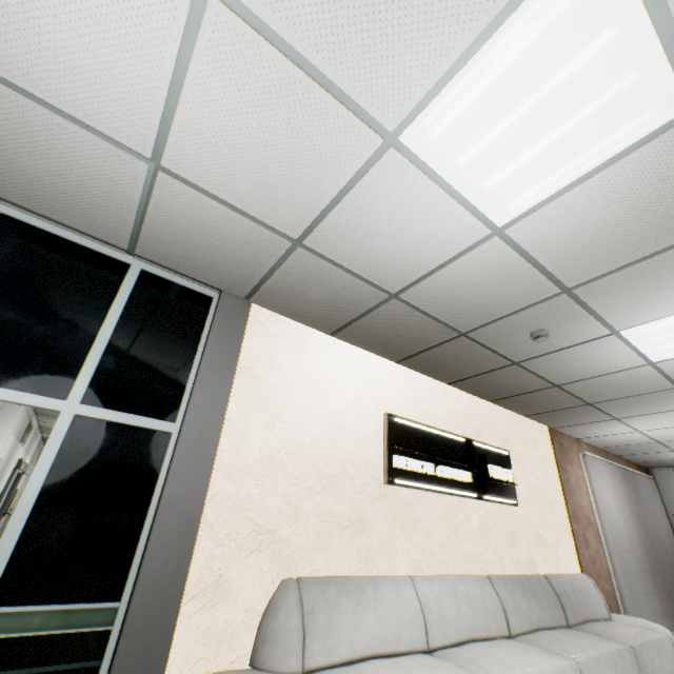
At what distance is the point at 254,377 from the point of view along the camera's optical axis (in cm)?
303

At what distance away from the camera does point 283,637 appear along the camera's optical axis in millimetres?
2223

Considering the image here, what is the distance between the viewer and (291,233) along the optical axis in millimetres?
2445

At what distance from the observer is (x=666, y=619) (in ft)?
19.3

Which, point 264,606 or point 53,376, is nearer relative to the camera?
point 53,376

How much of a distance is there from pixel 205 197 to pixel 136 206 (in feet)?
1.76

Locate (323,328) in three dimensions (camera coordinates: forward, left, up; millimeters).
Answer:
(3598, 141, 96)

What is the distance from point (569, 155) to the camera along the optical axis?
71.3 inches

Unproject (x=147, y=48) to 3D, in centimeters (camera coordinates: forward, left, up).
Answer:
(153, 86, 131)

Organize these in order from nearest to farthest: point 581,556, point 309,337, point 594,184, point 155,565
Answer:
point 594,184
point 155,565
point 309,337
point 581,556

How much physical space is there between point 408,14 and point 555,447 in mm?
6700

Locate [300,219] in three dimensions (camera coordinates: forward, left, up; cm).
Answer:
(233, 25, 81)

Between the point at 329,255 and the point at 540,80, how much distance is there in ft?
5.13

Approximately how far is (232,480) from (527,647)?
3.06 m

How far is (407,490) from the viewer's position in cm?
362

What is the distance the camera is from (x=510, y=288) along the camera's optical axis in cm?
280

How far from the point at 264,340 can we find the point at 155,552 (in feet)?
5.86

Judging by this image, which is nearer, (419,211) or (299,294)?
(419,211)

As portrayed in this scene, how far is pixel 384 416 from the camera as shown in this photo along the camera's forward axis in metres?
3.79

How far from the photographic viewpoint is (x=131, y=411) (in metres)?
2.44

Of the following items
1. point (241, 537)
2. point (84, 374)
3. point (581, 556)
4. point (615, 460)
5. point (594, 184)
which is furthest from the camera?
point (615, 460)

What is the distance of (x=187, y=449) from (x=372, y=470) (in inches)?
71.9

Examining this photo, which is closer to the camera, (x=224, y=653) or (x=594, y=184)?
(x=594, y=184)
